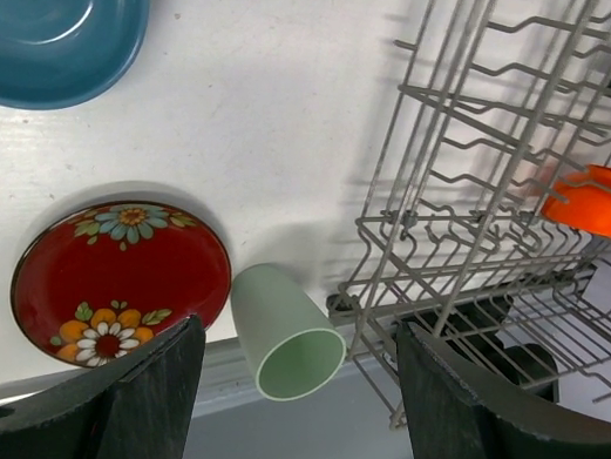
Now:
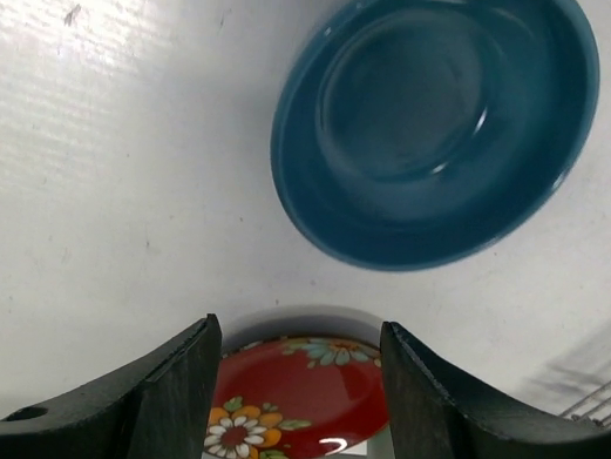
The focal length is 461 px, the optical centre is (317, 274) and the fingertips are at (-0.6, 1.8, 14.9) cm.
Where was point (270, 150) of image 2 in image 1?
out of view
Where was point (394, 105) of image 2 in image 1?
out of view
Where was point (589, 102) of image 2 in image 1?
out of view
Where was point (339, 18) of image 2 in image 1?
out of view
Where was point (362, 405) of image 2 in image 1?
[203, 276]
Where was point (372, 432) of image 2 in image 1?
[221, 304]
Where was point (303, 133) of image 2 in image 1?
out of view
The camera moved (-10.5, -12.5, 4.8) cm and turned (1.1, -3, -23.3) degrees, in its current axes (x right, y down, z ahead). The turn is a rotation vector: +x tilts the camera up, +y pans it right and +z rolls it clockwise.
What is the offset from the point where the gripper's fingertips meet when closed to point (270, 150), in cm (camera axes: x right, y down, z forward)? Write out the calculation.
In image 1: out of view, so can't triangulate
Depth by eye ≈ 15.5 cm
Right of the camera = (x - centre x) · depth / focal length = (270 - 317) · 15.5 / 461 = -1.6 cm
Down from the camera = (y - centre y) · depth / focal length = (150 - 274) · 15.5 / 461 = -4.2 cm
Offset = (right, down, depth) - fingertips = (-1.6, -4.2, 15.5) - (-0.6, 1.8, 14.9) = (-1.0, -6.0, 0.6) cm
Between the fingers? no
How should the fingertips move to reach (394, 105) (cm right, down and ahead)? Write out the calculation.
In image 1: out of view, so can't triangulate
Depth by eye ≈ 18.7 cm
Right of the camera = (x - centre x) · depth / focal length = (394 - 317) · 18.7 / 461 = 3.1 cm
Down from the camera = (y - centre y) · depth / focal length = (105 - 274) · 18.7 / 461 = -6.9 cm
Offset = (right, down, depth) - fingertips = (3.1, -6.9, 18.7) - (-0.6, 1.8, 14.9) = (3.7, -8.7, 3.8) cm
Between the fingers? no
